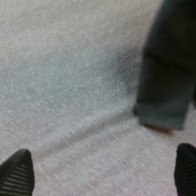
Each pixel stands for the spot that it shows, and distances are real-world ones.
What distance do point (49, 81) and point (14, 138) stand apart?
113 millimetres

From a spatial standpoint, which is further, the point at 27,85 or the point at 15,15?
the point at 15,15

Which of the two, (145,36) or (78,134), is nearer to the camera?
(78,134)

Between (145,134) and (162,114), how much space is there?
4.4 centimetres

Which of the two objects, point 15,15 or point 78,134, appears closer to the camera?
point 78,134

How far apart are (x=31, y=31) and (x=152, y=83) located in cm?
25.2

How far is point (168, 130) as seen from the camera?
0.413 metres

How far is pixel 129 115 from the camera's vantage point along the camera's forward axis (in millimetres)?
415

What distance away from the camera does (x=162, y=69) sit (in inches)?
13.65

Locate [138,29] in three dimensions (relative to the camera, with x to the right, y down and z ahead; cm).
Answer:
(8.2, -13.9, 51.2)

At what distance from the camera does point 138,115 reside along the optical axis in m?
0.418

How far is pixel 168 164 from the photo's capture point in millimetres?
386

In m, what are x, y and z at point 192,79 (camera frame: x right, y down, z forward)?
(0.125, -0.025, 0.335)

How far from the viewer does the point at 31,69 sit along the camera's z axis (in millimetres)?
433

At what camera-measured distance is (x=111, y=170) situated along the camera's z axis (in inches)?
14.53

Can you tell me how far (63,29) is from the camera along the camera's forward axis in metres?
0.486

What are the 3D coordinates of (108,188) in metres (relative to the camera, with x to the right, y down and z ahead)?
(0.015, 0.131, 0.357)

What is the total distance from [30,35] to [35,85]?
0.109 m

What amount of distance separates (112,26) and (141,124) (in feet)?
0.709

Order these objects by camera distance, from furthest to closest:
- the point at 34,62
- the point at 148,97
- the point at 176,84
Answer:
1. the point at 34,62
2. the point at 148,97
3. the point at 176,84

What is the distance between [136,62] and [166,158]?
18.2 centimetres

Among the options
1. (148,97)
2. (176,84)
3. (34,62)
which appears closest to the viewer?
(176,84)

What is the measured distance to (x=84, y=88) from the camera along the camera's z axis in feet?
1.408
